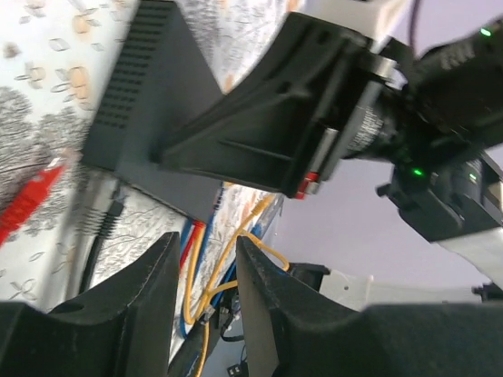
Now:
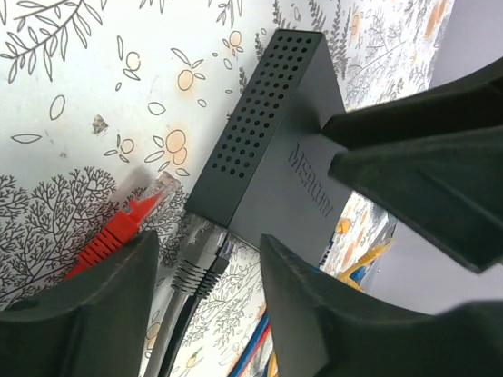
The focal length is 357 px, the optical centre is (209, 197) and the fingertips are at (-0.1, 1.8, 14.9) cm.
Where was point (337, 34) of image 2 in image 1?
[207, 5]
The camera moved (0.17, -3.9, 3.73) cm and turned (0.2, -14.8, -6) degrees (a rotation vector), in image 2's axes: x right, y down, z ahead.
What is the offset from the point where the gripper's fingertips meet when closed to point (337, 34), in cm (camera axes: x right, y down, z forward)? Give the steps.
Match in image 1: (207, 5)
Lens distortion: small
Corrected for the turn = (207, 5) rotated by (-0.2, 14.8, 6) degrees = (322, 5)
Shift in y = 5 − 34 = -29 px
Pixels from centre = 5 − 197 = -192 px
Depth = (focal length × move down − pixels from centre × move ahead) ÷ shift = (357 × (-3.9) − (-192) × 3.73) ÷ (-29) = (-1392.3 − (-716.16)) ÷ (-29) = -676.14 ÷ (-29) = 23.3 cm
Right of the camera = (x − centre x) × depth ÷ focal length = (337 − 209) × 23.3 ÷ 357 = 8.4 cm
Down from the camera = (y − centre y) × depth ÷ focal length = (34 − 197) × 23.3 ÷ 357 = -10.6 cm
Offset = (right, down, depth) − fingertips = (8.4, -10.6, 23.3) − (-0.1, 1.8, 14.9) = (8.5, -12.4, 8.4) cm
Is that point where the fingertips would close? no
